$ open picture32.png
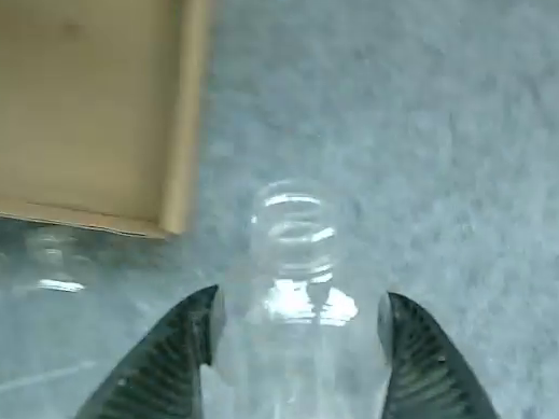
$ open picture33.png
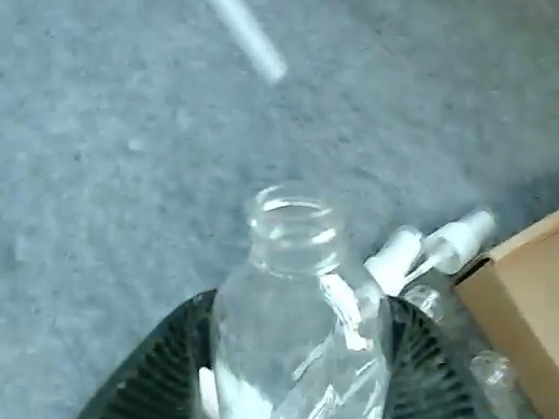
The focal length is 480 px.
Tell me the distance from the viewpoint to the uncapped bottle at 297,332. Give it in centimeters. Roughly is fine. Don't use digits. eleven centimetres
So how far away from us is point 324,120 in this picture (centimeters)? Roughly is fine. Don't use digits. twenty-nine centimetres
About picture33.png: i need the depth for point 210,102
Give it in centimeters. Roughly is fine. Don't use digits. twenty-nine centimetres
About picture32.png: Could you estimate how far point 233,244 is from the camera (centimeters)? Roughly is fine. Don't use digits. twenty-six centimetres
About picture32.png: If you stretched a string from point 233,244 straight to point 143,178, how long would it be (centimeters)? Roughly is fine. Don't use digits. six centimetres
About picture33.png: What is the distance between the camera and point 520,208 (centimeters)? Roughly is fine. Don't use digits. twenty-seven centimetres
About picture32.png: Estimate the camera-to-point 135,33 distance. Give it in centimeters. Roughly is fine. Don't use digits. twenty-five centimetres
